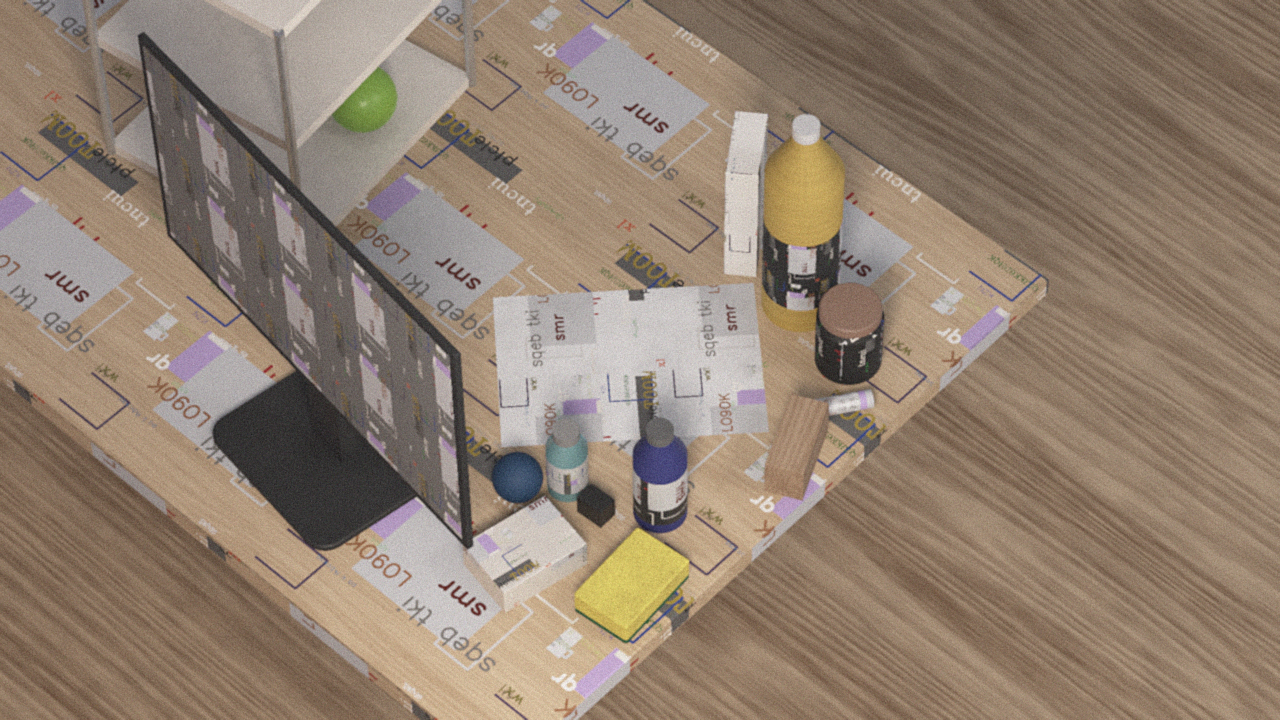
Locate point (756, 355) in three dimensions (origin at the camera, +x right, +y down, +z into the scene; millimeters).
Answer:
(131, -5, 4912)

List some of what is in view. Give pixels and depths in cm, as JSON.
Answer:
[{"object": "box", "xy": [745, 193], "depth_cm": 486.2}]

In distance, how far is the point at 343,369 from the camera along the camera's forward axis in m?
4.615

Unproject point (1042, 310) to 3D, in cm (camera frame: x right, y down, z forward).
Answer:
(56.0, -6.9, 607.3)

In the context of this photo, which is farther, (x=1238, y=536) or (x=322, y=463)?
(x=1238, y=536)

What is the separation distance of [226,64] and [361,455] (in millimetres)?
473

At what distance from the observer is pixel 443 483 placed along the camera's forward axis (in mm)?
4550

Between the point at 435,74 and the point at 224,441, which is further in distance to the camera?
the point at 435,74

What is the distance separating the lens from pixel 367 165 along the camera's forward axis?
5063mm

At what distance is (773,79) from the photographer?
20.769 feet

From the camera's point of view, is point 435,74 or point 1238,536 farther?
point 1238,536

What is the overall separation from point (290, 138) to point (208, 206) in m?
0.168

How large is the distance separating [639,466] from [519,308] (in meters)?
0.346

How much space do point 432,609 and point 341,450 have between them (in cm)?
21.6

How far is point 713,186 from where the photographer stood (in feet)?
16.604

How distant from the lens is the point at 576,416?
486.3cm

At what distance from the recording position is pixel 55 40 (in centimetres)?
520.3

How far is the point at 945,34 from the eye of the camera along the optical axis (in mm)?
6380
